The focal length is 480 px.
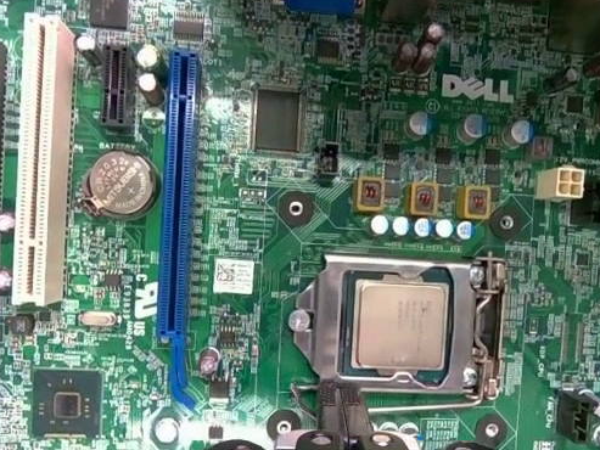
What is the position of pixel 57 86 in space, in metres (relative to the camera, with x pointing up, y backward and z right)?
(0.042, -0.151, -0.073)

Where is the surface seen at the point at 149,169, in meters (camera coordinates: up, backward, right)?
(0.018, -0.157, -0.048)

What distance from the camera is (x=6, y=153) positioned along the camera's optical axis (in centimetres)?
15.8

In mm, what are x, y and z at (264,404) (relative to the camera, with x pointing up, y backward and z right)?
(-62, -163, -12)

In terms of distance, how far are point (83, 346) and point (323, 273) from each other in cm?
8.3

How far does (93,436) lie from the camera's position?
15.8 cm

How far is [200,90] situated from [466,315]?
119mm

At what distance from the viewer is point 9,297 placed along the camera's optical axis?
15.8cm

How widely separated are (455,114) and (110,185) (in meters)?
0.119

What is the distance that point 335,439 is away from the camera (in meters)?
0.111

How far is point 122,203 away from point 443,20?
0.415ft

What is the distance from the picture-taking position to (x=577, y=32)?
169 mm

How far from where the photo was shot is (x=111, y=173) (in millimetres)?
156

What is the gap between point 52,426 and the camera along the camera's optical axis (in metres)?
0.157

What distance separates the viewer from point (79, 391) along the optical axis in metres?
0.158

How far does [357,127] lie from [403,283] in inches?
2.21

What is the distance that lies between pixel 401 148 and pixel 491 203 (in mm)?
38

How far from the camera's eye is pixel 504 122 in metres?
0.172
